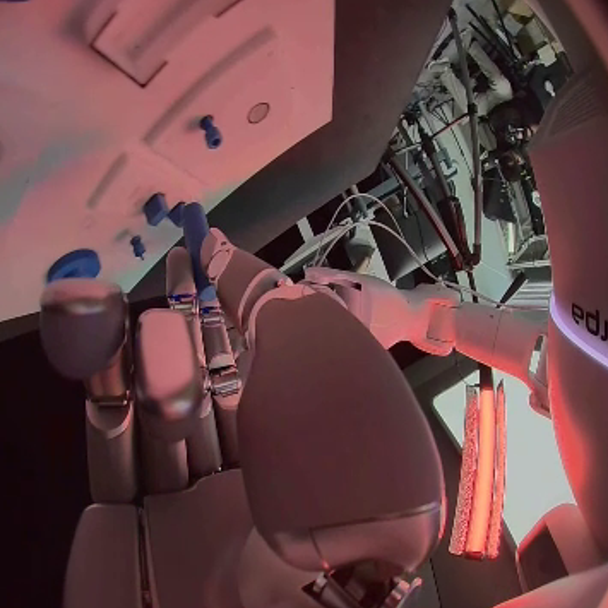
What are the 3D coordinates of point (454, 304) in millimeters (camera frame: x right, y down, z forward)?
(315, -6, 432)

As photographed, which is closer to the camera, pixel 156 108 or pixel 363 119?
pixel 156 108

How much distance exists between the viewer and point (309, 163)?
37.0 centimetres

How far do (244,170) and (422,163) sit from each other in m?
0.77

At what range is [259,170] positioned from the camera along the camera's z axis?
29.4 centimetres

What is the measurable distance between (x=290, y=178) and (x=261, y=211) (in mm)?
92

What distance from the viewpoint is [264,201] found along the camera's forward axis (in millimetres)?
408

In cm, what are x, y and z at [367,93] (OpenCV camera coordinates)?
(9.2, -22.2, 25.9)

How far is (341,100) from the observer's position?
247 millimetres

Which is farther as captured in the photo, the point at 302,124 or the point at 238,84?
the point at 302,124

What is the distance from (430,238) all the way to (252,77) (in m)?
1.51

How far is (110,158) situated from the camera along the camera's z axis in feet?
0.39

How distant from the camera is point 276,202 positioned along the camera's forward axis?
0.46 meters

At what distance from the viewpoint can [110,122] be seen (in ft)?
0.32

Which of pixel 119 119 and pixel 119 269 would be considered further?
pixel 119 269

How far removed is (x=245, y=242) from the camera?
57.8cm

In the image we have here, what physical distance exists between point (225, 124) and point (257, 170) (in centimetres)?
11.8
